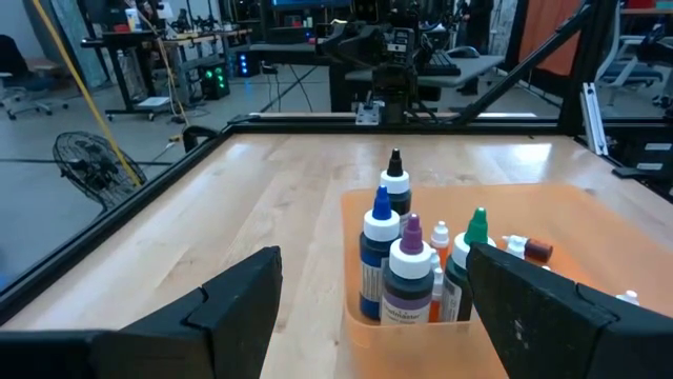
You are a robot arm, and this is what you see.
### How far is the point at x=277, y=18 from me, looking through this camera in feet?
About 4.1 feet

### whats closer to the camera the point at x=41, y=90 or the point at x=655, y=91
The point at x=655, y=91

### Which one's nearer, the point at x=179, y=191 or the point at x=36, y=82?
The point at x=179, y=191

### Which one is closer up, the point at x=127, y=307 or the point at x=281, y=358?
The point at x=281, y=358

